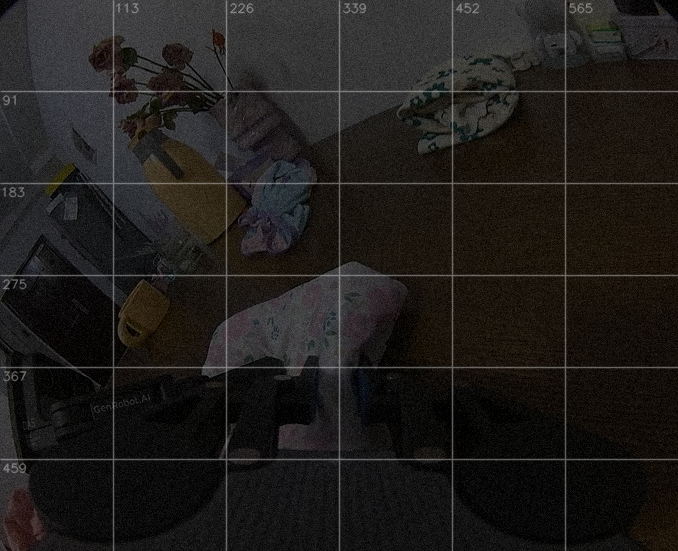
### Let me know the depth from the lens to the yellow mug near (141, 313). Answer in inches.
It's roughly 20.9 inches from the lens.

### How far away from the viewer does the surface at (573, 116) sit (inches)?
I'd say 8.2 inches.

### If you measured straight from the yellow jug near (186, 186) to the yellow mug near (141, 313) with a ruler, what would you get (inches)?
I'd say 11.0 inches.

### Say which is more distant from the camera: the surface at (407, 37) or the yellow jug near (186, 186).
The yellow jug near (186, 186).

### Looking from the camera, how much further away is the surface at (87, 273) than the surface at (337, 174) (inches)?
The surface at (87, 273) is 108.6 inches farther back.

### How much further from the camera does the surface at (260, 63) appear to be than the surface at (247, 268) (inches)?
About 6.9 inches further away.

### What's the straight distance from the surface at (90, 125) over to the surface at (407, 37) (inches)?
75.6 inches

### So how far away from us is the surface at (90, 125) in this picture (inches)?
The camera is 50.4 inches from the surface at (90, 125).

